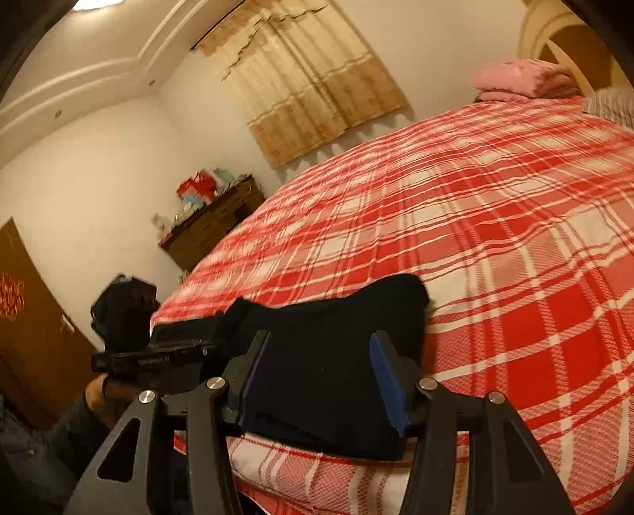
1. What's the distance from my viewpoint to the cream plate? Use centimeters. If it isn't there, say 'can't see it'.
can't see it
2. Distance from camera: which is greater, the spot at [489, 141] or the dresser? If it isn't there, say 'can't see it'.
dresser
